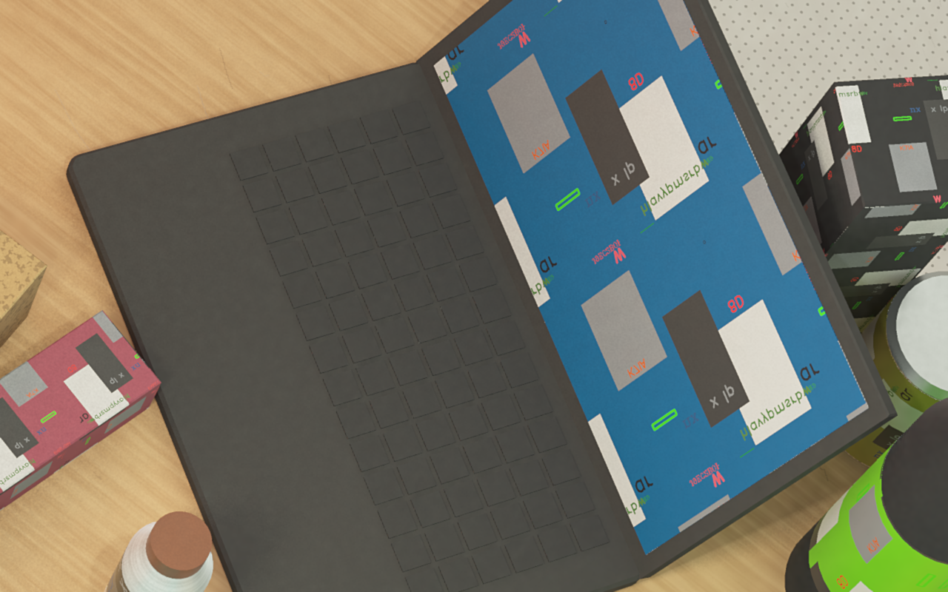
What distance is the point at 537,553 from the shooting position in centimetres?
207.3

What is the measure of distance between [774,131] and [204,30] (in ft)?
3.90

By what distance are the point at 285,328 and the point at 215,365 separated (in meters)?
0.04

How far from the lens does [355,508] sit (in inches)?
81.02

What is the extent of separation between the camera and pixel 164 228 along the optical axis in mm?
2092

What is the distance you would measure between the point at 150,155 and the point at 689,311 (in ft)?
0.97

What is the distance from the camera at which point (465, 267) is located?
6.975 ft

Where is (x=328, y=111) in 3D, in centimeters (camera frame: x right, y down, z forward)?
(-7.7, -9.8, 214.3)

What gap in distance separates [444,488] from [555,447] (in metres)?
0.07

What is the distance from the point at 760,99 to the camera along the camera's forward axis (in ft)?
10.79

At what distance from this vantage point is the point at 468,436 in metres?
2.09

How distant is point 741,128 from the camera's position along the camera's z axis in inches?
79.24

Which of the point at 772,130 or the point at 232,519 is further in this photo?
the point at 772,130

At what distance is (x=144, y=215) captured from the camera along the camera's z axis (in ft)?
6.86

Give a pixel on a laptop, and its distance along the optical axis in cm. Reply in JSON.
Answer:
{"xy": [485, 309], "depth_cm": 211.9}

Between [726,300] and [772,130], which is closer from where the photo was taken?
[726,300]

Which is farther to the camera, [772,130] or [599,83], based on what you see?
[772,130]

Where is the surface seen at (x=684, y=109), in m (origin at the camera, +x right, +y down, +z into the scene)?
(0.107, -0.095, 2.037)
